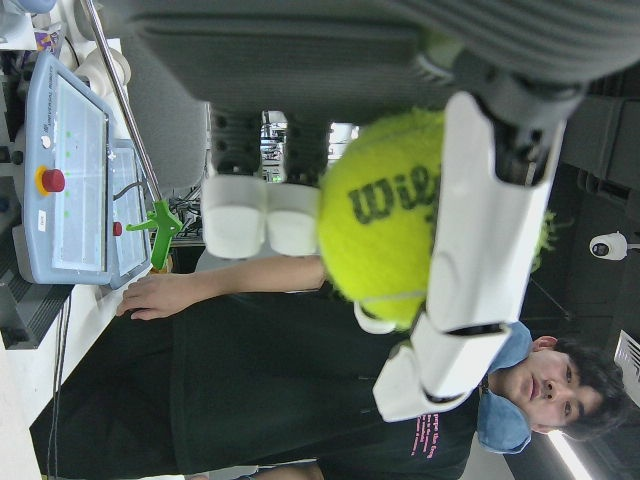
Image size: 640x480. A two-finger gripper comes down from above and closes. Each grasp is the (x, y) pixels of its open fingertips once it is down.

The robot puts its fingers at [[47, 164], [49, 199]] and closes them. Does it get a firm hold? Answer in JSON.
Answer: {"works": true}

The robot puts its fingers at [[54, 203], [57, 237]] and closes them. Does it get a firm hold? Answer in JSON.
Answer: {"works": false, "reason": "misses"}

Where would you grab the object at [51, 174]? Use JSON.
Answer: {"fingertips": [[44, 161], [48, 200]]}

